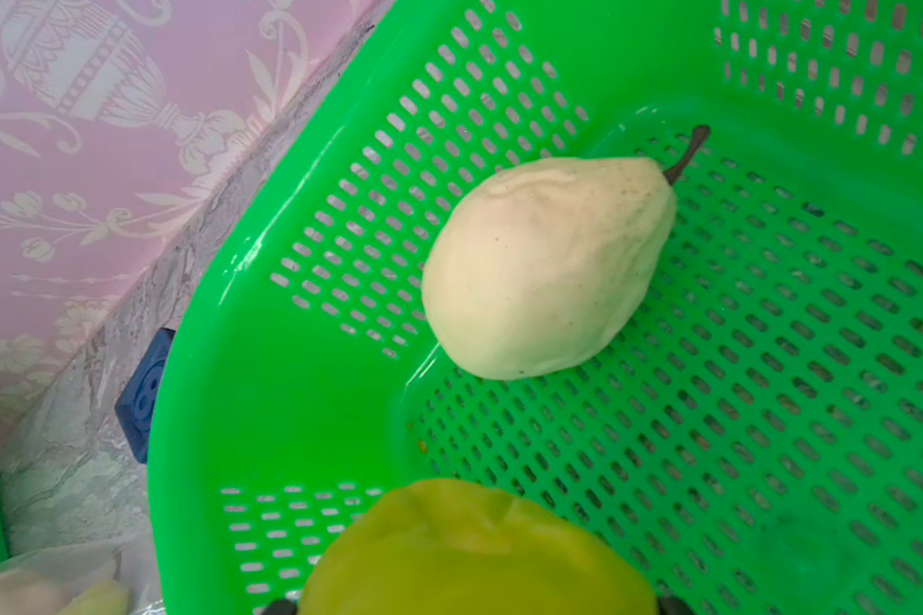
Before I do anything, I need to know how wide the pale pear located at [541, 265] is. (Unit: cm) about 8.3cm
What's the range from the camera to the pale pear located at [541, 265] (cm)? about 16.3cm
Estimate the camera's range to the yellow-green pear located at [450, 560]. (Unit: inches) about 3.2in
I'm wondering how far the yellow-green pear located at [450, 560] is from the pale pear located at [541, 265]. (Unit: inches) about 3.9in
